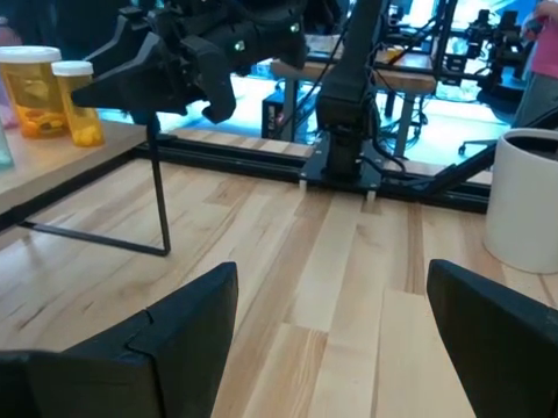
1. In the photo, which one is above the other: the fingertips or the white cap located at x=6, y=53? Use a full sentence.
In the photo, the white cap located at x=6, y=53 is above the fingertips.
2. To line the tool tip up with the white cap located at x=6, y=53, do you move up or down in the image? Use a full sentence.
Seen from the hand camera, aiming at the white cap located at x=6, y=53 calls for a shift up.
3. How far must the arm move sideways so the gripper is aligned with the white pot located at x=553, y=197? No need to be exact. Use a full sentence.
Lining my fingers up with the white pot takes a sideways move of 0.24m to the right.
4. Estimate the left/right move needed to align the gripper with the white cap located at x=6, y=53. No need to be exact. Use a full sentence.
Measured left/right from the fingertips, the white cap located at x=6, y=53 sits 0.23m to the left.
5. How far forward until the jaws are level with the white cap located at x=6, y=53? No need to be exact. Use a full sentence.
The gripper's remaining advance to be level with the white cap located at x=6, y=53 is 0.21m.
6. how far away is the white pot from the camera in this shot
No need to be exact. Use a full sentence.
Looking through the camera, the white pot is about 0.37m away.
